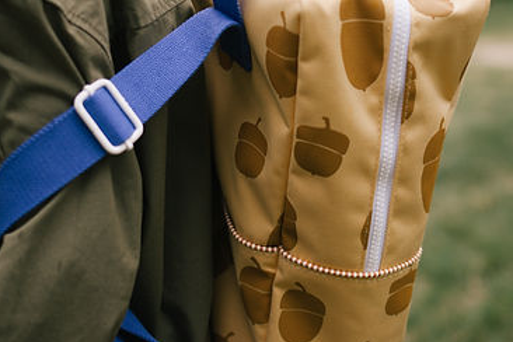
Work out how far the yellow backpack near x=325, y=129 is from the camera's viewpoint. 71.6 centimeters
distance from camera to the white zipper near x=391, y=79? 71.8 centimeters
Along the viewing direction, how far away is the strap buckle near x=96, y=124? 66.6 centimeters
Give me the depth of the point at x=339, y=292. 75.0 centimeters
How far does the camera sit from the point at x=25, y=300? 65.9 centimeters
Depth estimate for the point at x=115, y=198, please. 68.7 centimeters
